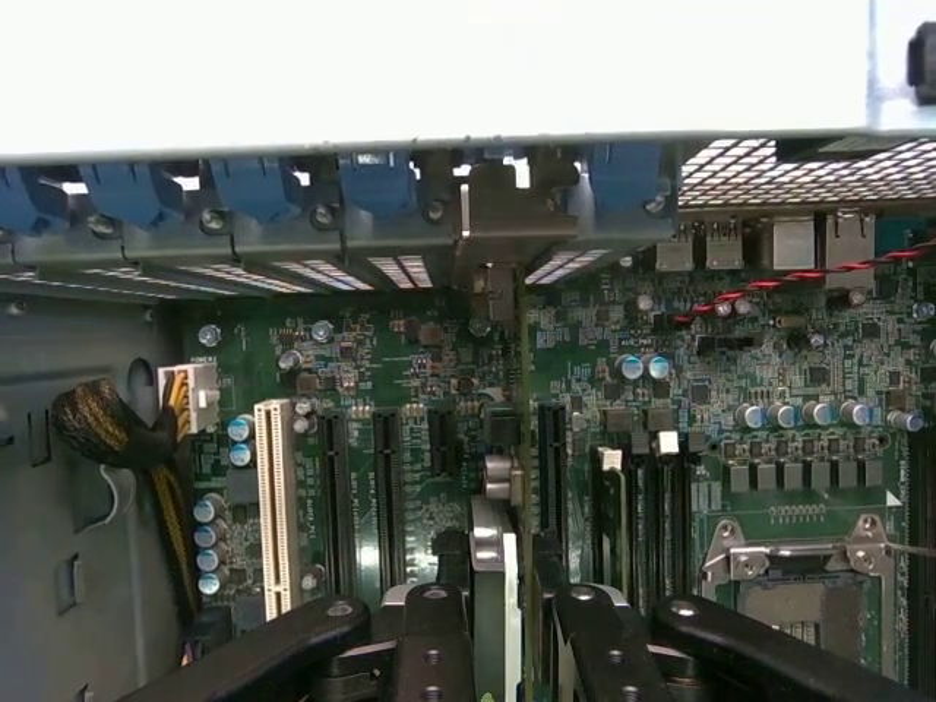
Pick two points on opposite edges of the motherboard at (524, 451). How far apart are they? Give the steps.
Real span ~ 27.3 cm
Opposite edges: (199, 435), (910, 471)
Span in the image = sqrt((910 - 199)**2 + (471 - 435)**2) = 712 px
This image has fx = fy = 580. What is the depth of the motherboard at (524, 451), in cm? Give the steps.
Depth = focal length * real span / span in the image = 580 * 27.3 / 712 = 22.2 cm
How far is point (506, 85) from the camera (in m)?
0.064
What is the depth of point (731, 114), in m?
0.065
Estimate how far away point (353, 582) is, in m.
0.216
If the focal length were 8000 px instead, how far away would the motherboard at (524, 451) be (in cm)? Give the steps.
Depth = focal length * real span / span in the image = 8000 * 27.3 / 712 = 306.7 cm
